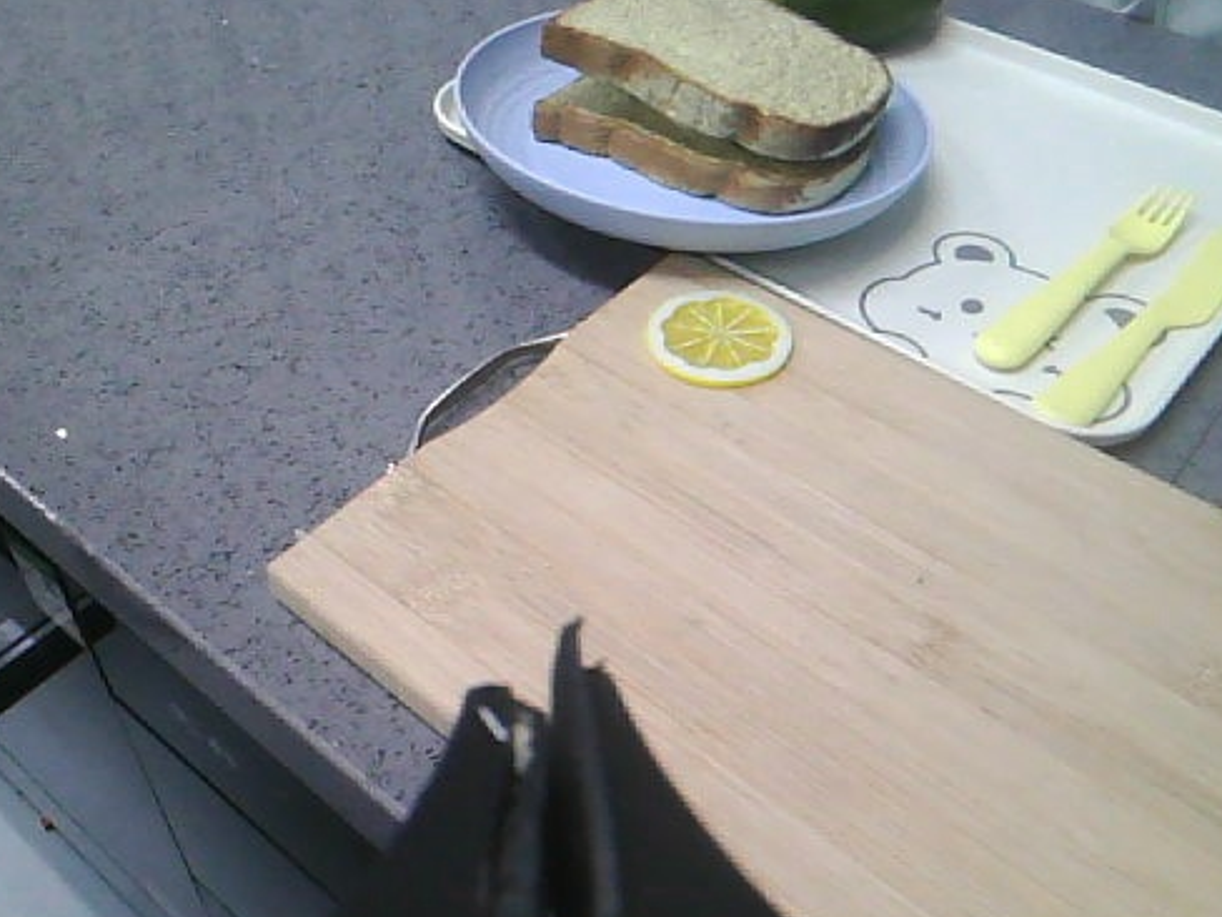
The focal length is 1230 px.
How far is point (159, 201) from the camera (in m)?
0.60
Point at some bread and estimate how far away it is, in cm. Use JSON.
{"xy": [742, 71], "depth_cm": 54.8}
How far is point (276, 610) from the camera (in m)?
0.43
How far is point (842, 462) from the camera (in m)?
0.45
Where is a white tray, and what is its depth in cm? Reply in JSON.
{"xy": [1047, 141], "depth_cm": 62.2}
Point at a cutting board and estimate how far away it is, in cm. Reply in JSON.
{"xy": [987, 692], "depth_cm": 38.1}
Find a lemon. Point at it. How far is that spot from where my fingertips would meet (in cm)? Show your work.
Where the fingertips would meet: pixel (552, 775), depth ≈ 11.7 cm
Lemon: pixel (714, 339), depth ≈ 49.4 cm
Forward = object depth − fingertip depth = 49.4 − 11.7 = 37.7 cm
Right of the fingertips ≈ 7.5 cm
Down from the fingertips ≈ -7.1 cm
Distance = √(forward² + right² + down²) = √(37.7² + 7.5² + (-7.1)²) = 39.1 cm
